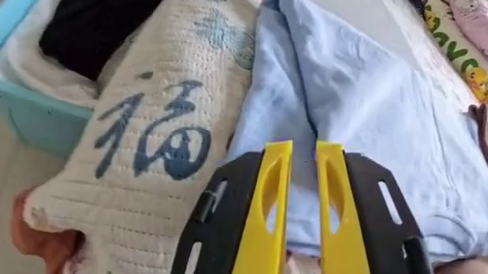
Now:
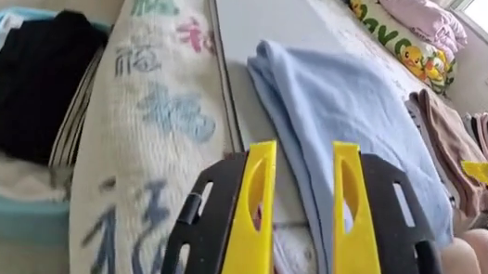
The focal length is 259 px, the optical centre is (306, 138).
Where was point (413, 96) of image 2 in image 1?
[471, 109]
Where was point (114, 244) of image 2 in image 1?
[128, 122]
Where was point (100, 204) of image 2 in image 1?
[130, 90]
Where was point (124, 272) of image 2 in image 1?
[127, 147]
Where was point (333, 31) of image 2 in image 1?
[402, 32]
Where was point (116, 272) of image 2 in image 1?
[119, 145]
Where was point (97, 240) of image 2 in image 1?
[114, 117]
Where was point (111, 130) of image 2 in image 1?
[164, 35]
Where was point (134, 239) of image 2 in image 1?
[150, 122]
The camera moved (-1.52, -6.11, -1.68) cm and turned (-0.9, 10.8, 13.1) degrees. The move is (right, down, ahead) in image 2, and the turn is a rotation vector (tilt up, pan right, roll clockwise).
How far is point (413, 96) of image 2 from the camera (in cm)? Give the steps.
Match in image 1: (471, 109)
Lens distortion: too large to triangulate
Depth ≈ 77.1 cm
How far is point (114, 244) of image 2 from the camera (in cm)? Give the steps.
Match in image 1: (128, 122)
Lens distortion: too large to triangulate
Depth ≈ 15.7 cm
